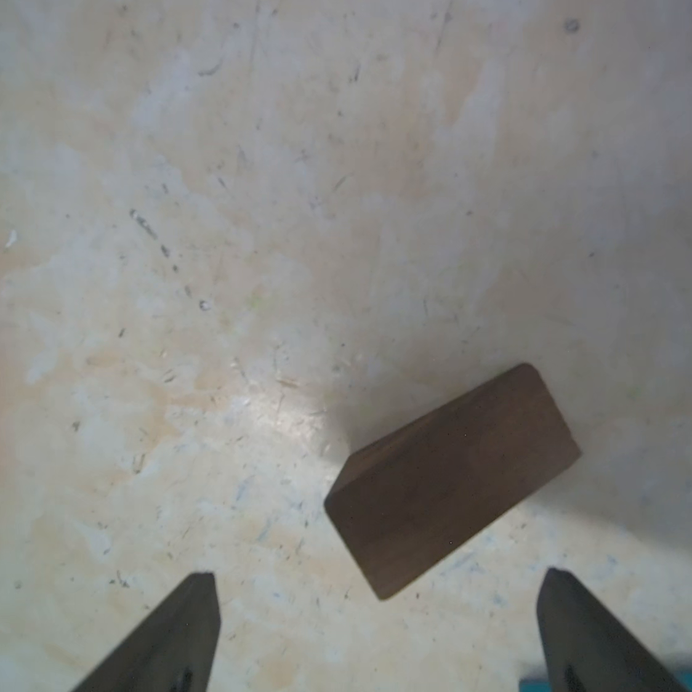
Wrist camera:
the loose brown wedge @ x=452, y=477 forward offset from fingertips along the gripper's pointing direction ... 0.012 m.
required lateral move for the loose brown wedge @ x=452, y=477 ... Right.
